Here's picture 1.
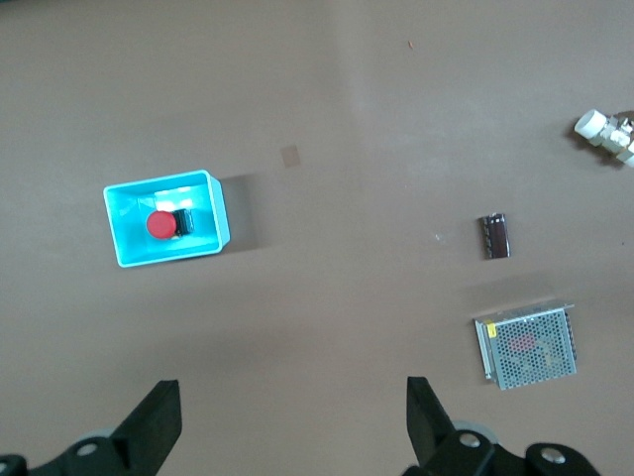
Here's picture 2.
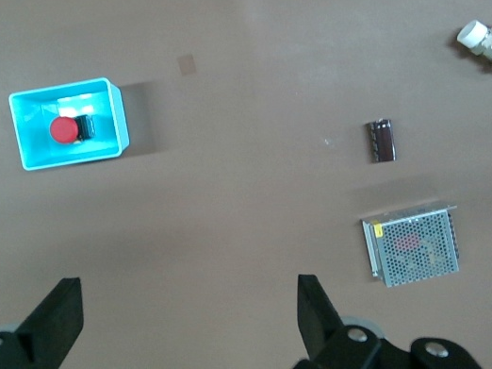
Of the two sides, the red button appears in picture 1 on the left.
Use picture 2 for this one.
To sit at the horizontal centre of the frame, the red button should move right.
